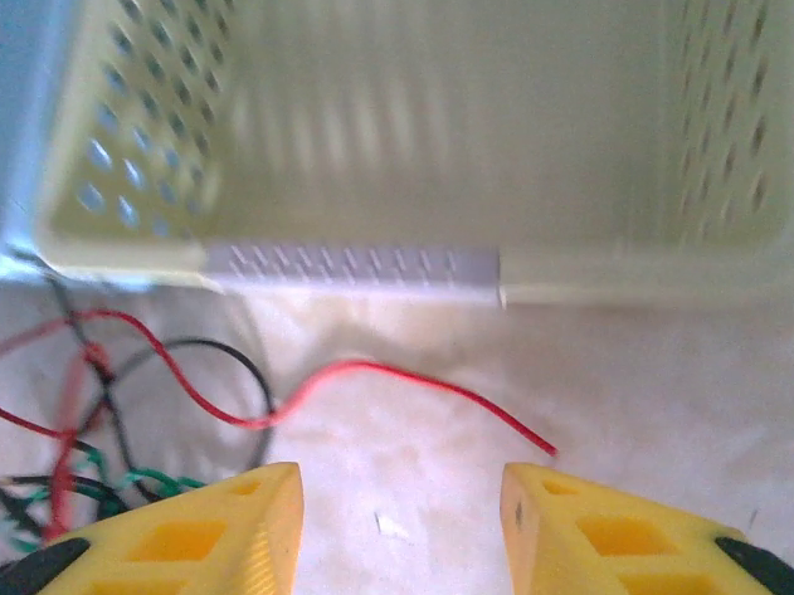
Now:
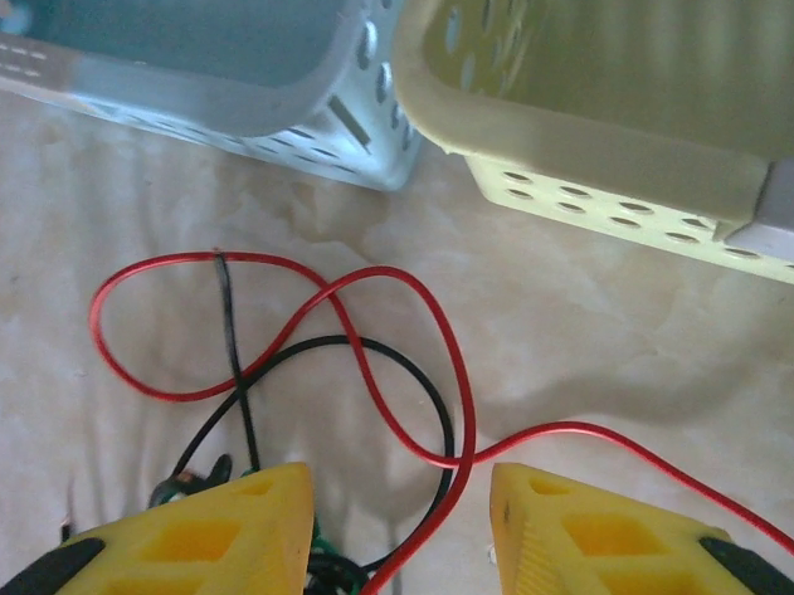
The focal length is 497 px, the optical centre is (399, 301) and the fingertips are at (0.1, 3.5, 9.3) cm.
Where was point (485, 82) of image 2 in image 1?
[161, 215]
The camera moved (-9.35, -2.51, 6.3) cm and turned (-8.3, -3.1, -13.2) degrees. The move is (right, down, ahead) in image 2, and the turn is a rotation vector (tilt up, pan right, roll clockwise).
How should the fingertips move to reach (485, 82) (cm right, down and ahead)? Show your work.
Same point in image 1: (161, 215)
Lens distortion: small
With the camera's turn undone = (161, 215) rotated by (8.3, 3.1, 13.2) degrees = (218, 91)
Disparity in x = 218 − 485 = -267 px
Pixels from centre = 218 − 399 = -181 px
Depth = (focal length × move right − pixels from centre × move ahead) ÷ disparity = (497 × (-9.35) − (-181) × 6.3) ÷ (-267) = (-4646.95 − (-1140.3)) ÷ (-267) = -3506.65 ÷ (-267) = 13.1 cm
Right of the camera = (x − centre x) × depth ÷ focal length = (485 − 399) × 13.1 ÷ 497 = 2.3 cm
Down from the camera = (y − centre y) × depth ÷ focal length = (82 − 301) × 13.1 ÷ 497 = -5.8 cm
Offset = (right, down, depth) − fingertips = (2.3, -5.8, 13.1) − (0.1, 3.5, 9.3) = (2.2, -9.3, 3.8) cm
Is that point where the fingertips would close? no
